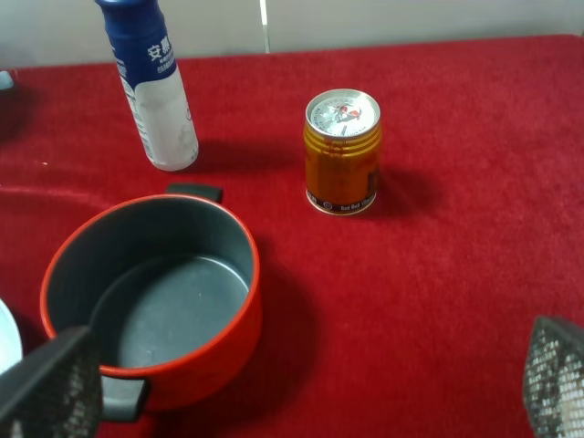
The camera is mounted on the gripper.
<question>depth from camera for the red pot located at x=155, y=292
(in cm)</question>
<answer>Approx. 44.2 centimetres.</answer>
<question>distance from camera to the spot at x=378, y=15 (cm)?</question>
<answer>Approx. 65.7 centimetres.</answer>
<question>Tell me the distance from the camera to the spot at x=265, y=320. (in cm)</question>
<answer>Approx. 42.4 centimetres.</answer>
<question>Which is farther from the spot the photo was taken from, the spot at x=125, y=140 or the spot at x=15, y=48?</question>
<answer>The spot at x=15, y=48.</answer>
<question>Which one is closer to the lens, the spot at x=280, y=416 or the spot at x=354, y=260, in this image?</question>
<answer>The spot at x=280, y=416.</answer>
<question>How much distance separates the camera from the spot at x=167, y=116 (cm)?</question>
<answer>Approx. 48.6 centimetres.</answer>
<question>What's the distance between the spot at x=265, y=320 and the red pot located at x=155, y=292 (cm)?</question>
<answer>Approx. 9.2 centimetres.</answer>
